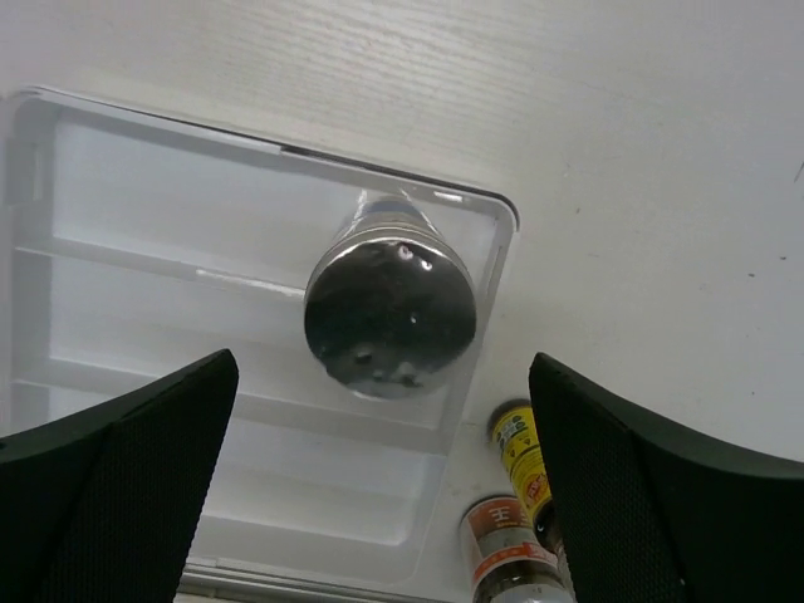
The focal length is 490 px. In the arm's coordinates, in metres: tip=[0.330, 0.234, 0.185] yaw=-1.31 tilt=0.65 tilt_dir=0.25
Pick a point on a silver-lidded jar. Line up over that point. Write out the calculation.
Silver-lidded jar: at (390, 298)
Where the gripper would land: (382, 352)
Offset right in the picture ≈ 0.002 m
Offset up in the picture ≈ 0.018 m
Picture right, in the arm's axes = (cos(yaw), sin(yaw)) = (cos(-1.31), sin(-1.31)) = (0.258, -0.966)
Picture up, in the arm's axes = (-sin(yaw), cos(yaw)) = (0.966, 0.258)
Move = offset right × picture right + offset up × picture up = 0.002 × (0.258, -0.966) + 0.018 × (0.966, 0.258) = (0.018, 0.003) m
Target = tip + move = (0.330, 0.234) + (0.018, 0.003) = (0.348, 0.237) m
Length of the move = √(0.018² + 0.003²) = 0.018 m
Already lined up (within 0.02 m)? 0.018 < 0.02, so yes
